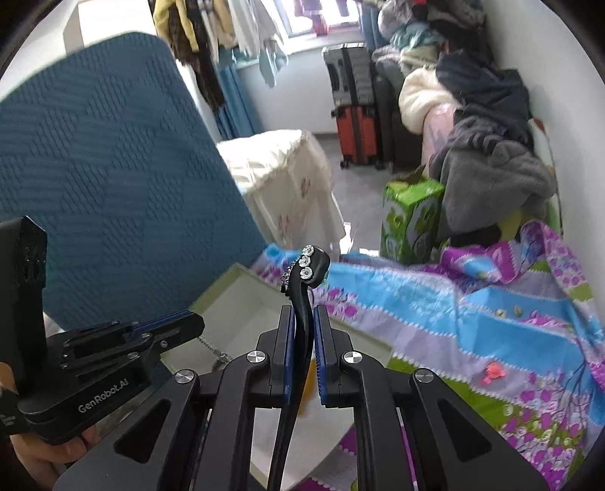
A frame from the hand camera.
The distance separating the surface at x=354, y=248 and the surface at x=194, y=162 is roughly 831 millimeters.
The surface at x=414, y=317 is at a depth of 304 millimeters.
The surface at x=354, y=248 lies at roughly 1018 millimeters from the camera.
